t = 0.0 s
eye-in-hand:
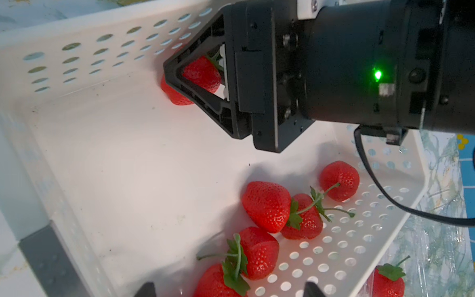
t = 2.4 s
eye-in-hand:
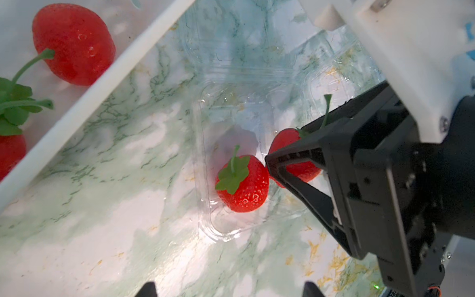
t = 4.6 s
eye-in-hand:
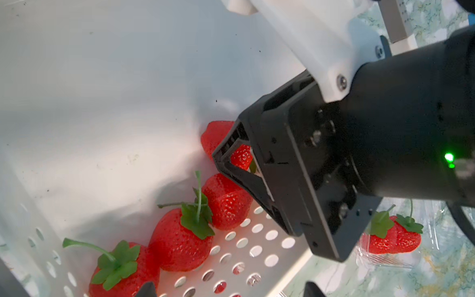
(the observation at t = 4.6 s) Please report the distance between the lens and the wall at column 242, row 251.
approximately 17.4 centimeters
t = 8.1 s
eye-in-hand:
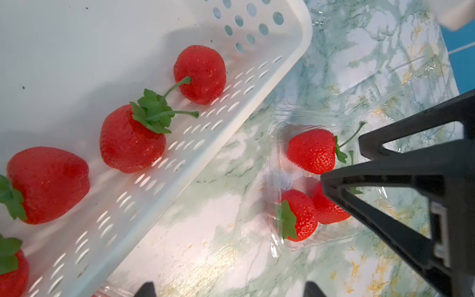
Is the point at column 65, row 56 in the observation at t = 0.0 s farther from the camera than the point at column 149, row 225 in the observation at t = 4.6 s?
no
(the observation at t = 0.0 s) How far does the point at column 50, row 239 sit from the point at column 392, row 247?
approximately 43.0 centimeters
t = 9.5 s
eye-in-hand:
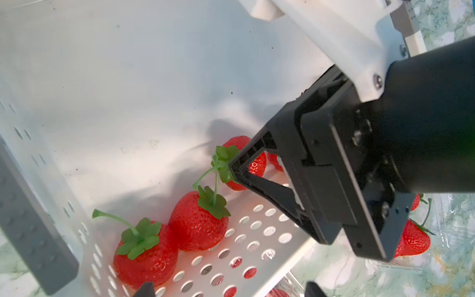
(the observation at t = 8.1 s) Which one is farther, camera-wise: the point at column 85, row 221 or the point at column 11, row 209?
the point at column 85, row 221
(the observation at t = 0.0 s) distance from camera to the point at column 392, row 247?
approximately 40.0 centimeters
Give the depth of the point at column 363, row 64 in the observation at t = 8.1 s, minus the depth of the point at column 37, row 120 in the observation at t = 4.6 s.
17.0 centimeters
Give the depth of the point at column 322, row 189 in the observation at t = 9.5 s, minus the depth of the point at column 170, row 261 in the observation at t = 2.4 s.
-7.4 centimeters
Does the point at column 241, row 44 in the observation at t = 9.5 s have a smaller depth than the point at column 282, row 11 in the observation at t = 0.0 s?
no
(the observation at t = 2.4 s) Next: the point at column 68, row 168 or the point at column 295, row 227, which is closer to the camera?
the point at column 68, row 168
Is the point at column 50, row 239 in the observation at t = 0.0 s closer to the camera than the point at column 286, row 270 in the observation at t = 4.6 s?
yes
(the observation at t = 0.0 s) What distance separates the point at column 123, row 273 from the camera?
approximately 18.6 centimeters
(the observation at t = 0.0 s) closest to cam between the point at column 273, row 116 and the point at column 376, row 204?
the point at column 273, row 116
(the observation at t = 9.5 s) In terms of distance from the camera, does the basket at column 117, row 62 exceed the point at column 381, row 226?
yes
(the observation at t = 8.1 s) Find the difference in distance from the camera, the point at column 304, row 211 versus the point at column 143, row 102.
approximately 5.9 centimeters
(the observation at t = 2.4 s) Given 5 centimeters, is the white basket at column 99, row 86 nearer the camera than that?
no
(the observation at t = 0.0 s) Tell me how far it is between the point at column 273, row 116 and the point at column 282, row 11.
approximately 4.4 centimeters
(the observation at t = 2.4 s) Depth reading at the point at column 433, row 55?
approximately 11.3 centimeters
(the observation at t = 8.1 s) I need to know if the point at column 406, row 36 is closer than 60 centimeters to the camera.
yes
